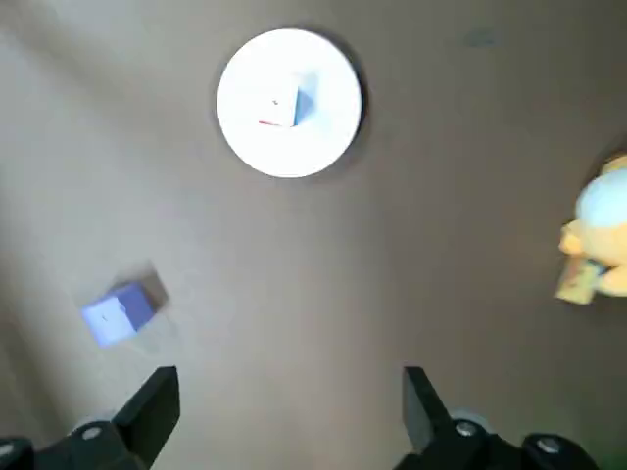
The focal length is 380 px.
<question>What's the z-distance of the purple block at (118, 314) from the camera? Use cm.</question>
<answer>Looks like 51.7 cm.</answer>
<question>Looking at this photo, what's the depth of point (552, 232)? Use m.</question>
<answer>That's 0.534 m.</answer>
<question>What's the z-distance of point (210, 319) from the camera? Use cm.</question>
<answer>Roughly 57.4 cm.</answer>
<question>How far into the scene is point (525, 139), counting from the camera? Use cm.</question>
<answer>50.9 cm.</answer>
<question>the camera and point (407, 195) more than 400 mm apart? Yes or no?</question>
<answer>Yes.</answer>
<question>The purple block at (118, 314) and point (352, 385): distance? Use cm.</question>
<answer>My estimate is 35.9 cm.</answer>
